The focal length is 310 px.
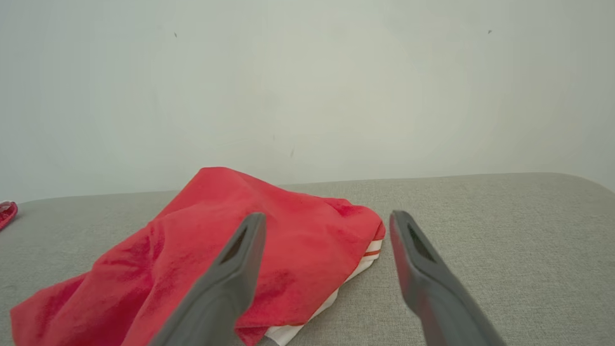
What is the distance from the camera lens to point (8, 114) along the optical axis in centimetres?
75.4

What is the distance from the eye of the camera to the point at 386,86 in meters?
0.60

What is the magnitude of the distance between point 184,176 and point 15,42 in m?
0.42

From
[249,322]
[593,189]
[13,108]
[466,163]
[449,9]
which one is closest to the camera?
[249,322]

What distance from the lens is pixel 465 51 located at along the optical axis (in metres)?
0.56

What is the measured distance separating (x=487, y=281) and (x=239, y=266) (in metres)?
0.24

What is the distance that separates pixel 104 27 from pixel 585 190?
866 mm

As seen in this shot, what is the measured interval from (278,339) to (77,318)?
13.0 centimetres

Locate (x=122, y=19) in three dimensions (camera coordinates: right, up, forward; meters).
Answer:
(-0.342, 0.283, 0.645)

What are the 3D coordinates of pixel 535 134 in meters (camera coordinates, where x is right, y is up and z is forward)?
(0.447, 0.077, 0.575)

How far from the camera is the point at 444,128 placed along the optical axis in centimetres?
60.3

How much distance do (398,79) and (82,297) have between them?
562 millimetres

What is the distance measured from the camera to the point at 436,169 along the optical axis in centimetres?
63.0

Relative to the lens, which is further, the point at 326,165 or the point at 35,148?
the point at 35,148

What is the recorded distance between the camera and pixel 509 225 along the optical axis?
314mm

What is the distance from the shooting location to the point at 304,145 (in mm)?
664

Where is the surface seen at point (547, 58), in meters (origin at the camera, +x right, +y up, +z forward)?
(0.428, 0.206, 0.534)

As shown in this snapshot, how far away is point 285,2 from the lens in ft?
1.92

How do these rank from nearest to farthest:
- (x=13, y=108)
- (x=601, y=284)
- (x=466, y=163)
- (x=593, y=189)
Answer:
1. (x=601, y=284)
2. (x=593, y=189)
3. (x=466, y=163)
4. (x=13, y=108)

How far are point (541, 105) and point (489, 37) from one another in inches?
6.42

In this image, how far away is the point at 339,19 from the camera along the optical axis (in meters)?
0.58

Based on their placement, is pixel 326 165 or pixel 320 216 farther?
pixel 326 165

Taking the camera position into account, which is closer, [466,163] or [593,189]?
[593,189]
